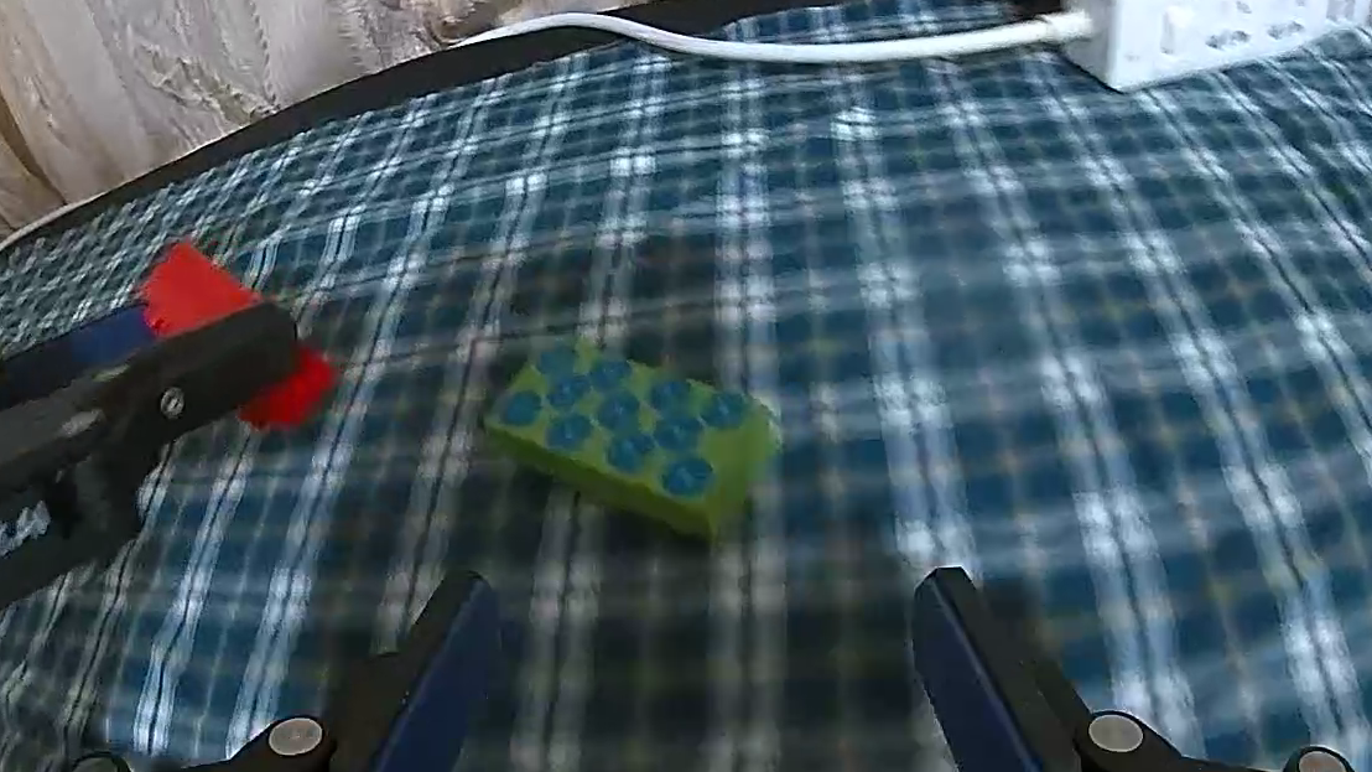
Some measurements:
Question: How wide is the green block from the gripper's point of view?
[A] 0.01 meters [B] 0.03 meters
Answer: [B] 0.03 meters

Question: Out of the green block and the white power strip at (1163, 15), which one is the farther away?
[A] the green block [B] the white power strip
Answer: [B] the white power strip

